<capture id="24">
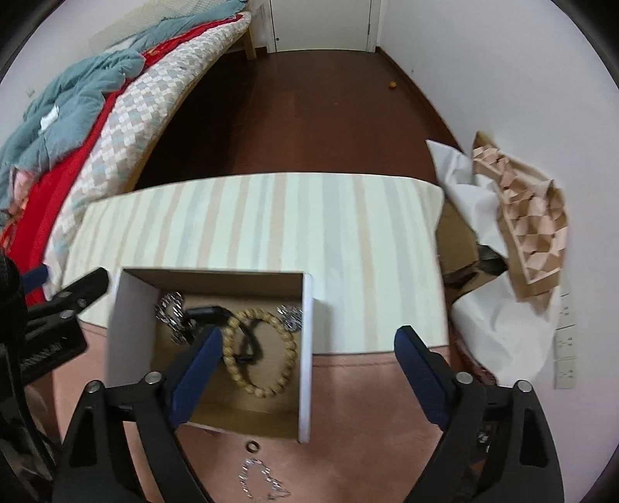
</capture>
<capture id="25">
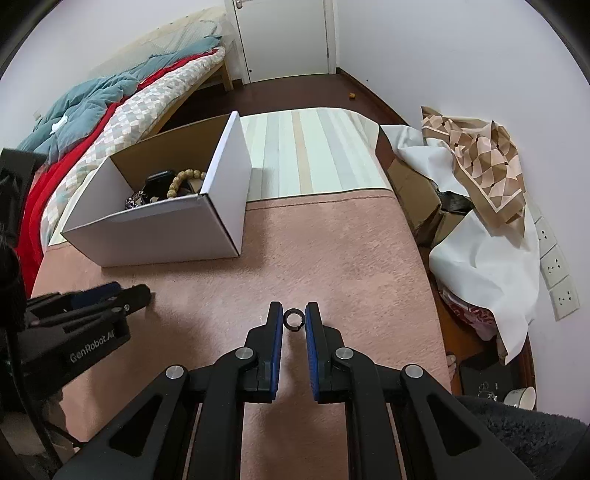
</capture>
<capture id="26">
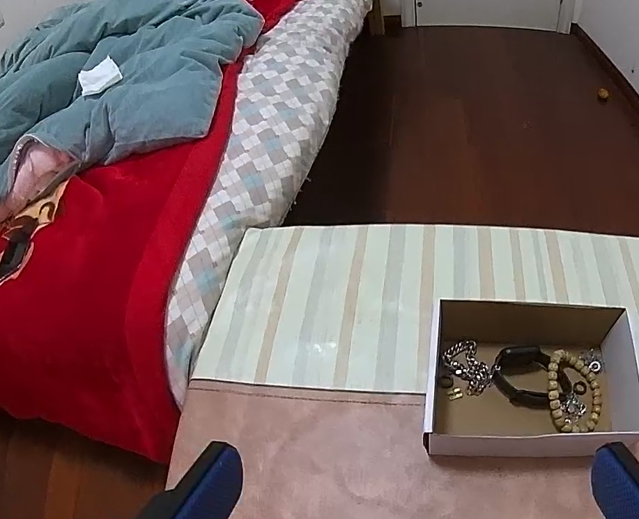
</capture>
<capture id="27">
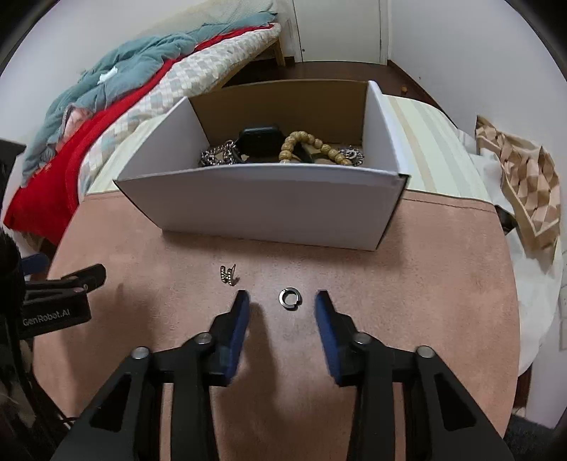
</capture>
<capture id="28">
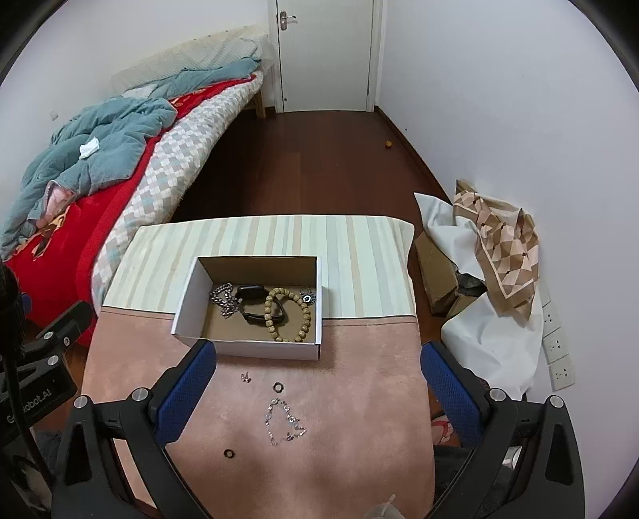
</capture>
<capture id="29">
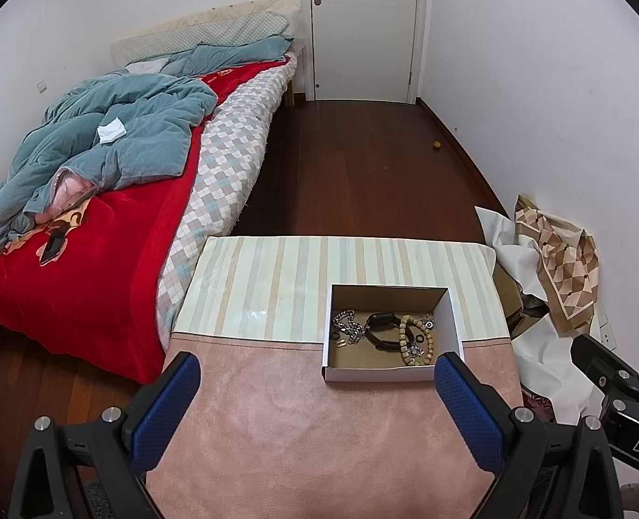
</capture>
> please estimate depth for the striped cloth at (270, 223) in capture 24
~26.6 centimeters
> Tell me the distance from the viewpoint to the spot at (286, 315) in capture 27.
~12.9 centimeters
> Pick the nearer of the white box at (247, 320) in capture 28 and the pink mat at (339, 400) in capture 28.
the pink mat
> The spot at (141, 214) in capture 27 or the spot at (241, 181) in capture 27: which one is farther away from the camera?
the spot at (141, 214) in capture 27
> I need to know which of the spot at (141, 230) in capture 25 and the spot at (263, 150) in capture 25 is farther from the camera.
the spot at (263, 150) in capture 25
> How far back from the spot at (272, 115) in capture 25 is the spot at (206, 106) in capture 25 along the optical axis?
~124.6 centimeters
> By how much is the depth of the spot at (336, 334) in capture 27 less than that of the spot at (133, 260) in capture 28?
33.3 centimeters
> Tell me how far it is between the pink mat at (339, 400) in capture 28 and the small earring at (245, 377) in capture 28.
~12.8 centimeters
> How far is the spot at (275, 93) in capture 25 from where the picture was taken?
~150.2 centimeters
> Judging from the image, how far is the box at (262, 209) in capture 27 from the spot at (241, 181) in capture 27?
~2.4 centimeters
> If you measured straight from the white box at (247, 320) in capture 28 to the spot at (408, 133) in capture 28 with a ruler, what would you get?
~168.1 centimeters
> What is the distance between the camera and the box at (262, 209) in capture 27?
~12.2 centimeters
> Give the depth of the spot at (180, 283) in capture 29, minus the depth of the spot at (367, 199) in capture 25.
26.2 centimeters
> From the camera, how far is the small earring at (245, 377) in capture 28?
~29.7 centimeters
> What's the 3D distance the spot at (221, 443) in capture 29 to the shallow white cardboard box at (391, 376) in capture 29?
~25.3 centimeters
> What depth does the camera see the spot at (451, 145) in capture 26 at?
~132.1 centimeters
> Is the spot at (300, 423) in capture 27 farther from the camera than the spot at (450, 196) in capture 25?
no
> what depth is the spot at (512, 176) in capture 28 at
~61.4 centimeters
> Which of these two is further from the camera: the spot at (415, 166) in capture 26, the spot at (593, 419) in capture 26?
the spot at (415, 166) in capture 26
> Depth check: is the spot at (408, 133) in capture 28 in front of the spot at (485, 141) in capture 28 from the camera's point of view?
no
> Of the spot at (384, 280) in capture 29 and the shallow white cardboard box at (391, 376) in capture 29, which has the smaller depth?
the shallow white cardboard box at (391, 376) in capture 29
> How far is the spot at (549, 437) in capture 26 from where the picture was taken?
~25.8 centimeters
